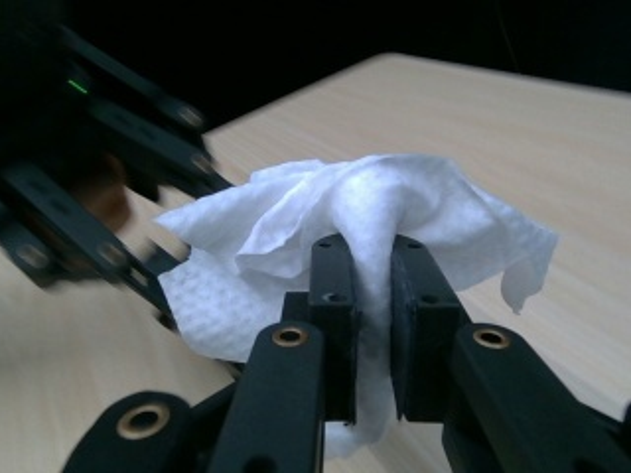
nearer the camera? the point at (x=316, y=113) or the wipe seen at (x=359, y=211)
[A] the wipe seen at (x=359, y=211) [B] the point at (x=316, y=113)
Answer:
A
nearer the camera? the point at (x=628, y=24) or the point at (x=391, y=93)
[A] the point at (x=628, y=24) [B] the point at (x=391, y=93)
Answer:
B
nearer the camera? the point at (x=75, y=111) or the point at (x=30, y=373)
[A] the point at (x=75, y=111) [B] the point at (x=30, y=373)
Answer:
A
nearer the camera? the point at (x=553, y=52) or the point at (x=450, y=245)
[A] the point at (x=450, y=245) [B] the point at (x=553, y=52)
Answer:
A
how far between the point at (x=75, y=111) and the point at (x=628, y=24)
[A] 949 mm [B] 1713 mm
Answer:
B
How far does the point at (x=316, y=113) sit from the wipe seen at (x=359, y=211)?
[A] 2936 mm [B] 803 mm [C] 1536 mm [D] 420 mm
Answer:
D
